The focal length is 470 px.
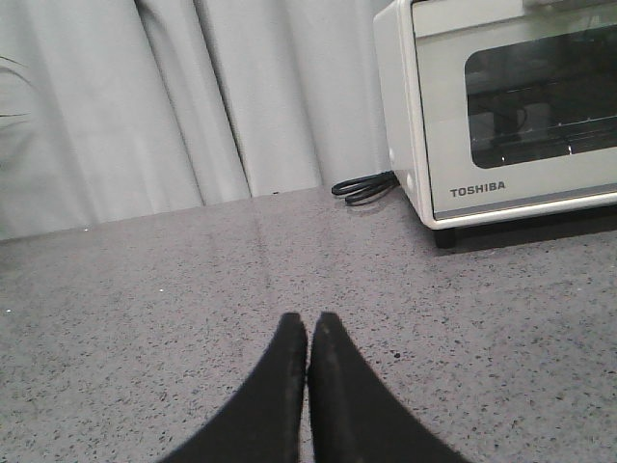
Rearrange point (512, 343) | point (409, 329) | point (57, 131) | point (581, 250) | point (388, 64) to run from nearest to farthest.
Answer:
point (512, 343)
point (409, 329)
point (581, 250)
point (388, 64)
point (57, 131)

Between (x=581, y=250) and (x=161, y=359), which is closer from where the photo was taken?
(x=161, y=359)

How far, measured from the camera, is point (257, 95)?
64.3cm

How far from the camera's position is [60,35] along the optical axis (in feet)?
2.108

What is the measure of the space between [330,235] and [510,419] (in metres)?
0.284

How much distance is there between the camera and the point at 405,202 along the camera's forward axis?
0.543 meters

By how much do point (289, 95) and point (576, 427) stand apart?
52.2 centimetres

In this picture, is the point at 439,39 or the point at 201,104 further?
the point at 201,104

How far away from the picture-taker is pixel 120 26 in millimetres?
623

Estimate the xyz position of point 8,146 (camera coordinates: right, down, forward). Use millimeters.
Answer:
(-424, -93, 677)

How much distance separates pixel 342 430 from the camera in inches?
2.66

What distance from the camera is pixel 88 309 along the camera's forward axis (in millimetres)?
428

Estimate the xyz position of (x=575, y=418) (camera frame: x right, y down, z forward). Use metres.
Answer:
(0.119, 0.092, 0.215)

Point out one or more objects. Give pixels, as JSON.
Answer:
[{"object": "oven", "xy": [501, 145]}, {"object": "black power cord", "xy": [365, 188]}]

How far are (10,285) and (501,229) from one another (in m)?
0.512

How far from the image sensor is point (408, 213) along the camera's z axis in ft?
1.657

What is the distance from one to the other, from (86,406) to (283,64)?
47.4 cm

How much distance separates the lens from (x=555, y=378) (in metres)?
0.241
